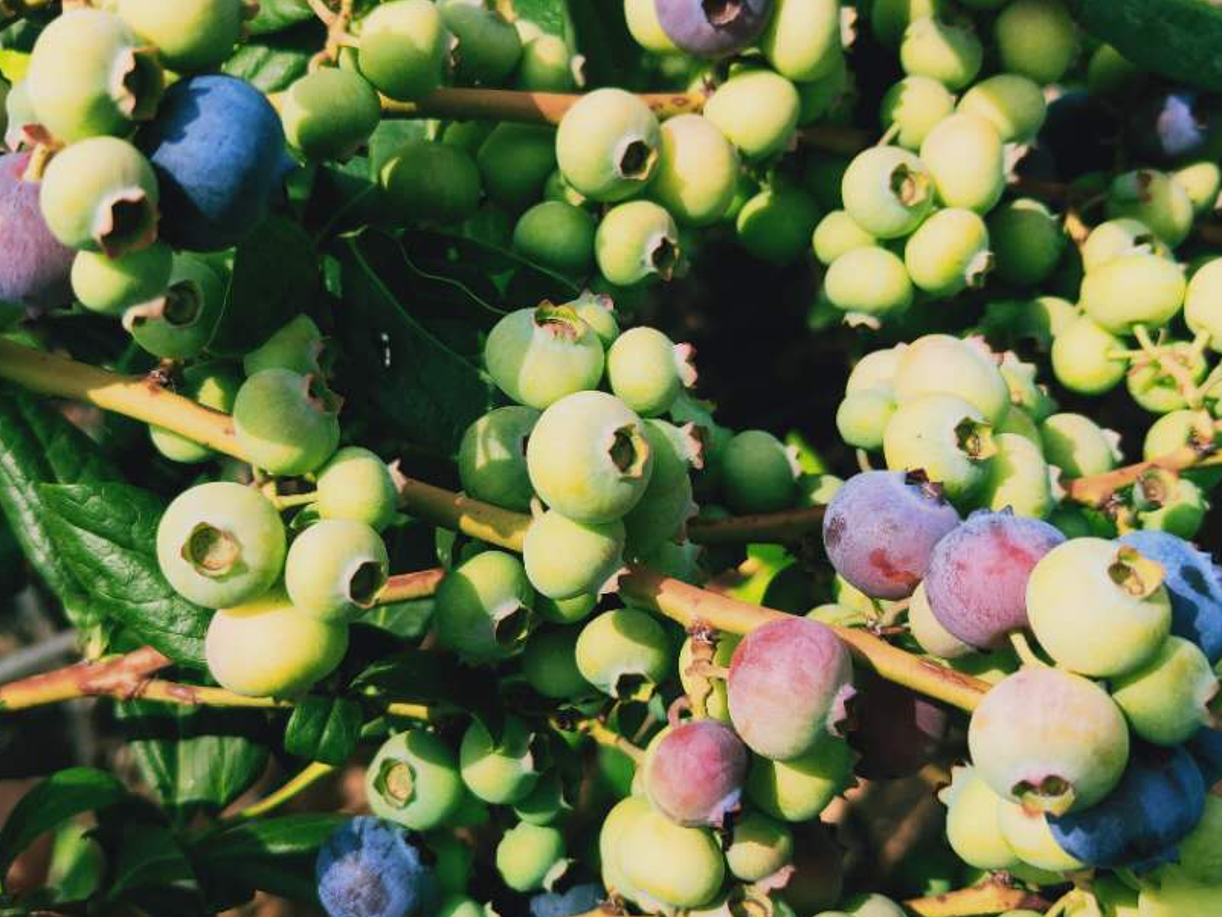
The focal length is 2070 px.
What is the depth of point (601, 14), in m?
0.263
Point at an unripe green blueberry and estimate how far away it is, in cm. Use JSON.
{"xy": [179, 0], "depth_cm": 17.3}
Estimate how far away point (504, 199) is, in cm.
22.5
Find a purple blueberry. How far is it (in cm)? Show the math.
Pixel: (215, 160)
Endpoints: (212, 249), (217, 72)
Size in pixels = √((217 − 212)² + (249 − 72)²) = 177 px
Actual size ≈ 1.5 cm
Distance = focal length × actual size ÷ size in pixels = 2070 × 1.5 ÷ 177 = 17.5 cm
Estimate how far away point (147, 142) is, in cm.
17.4
